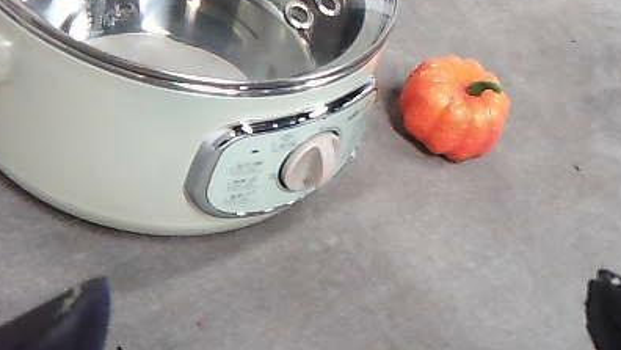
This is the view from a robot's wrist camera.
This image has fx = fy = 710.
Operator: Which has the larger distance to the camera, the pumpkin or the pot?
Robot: the pumpkin
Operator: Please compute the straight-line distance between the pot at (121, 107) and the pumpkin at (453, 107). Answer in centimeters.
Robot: ~26.1 centimetres
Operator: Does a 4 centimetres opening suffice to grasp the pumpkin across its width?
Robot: Nope
